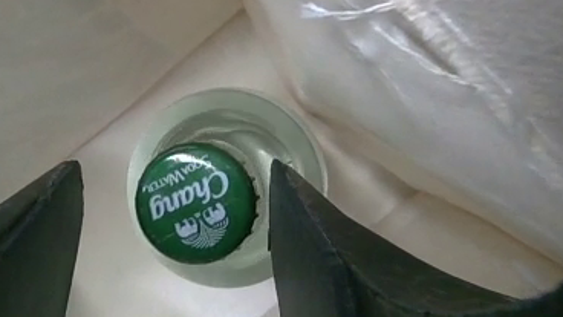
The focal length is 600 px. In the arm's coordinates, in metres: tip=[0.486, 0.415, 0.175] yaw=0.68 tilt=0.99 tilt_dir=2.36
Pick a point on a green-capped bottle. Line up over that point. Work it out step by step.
Green-capped bottle: pixel (201, 163)
Going straight down, the gripper lands at: (172, 177)
Gap right in the picture ~ 0.012 m
Gap up in the picture ~ 0.003 m
Picture right, in the arm's axes = (cos(yaw), sin(yaw)) = (cos(0.68), sin(0.68)) = (0.778, 0.629)
Picture up, in the arm's axes = (-sin(yaw), cos(yaw)) = (-0.629, 0.778)
Move = gap right * picture right + gap up * picture up = 0.012 * (0.778, 0.629) + 0.003 * (-0.629, 0.778) = (0.007, 0.010) m
Goal = tip + move = (0.486, 0.415) + (0.007, 0.010) = (0.493, 0.425) m
Distance to move = sqrt(0.007**2 + 0.010**2) = 0.012 m
Already lined up (within 0.02 m)? 0.012 < 0.02, so yes
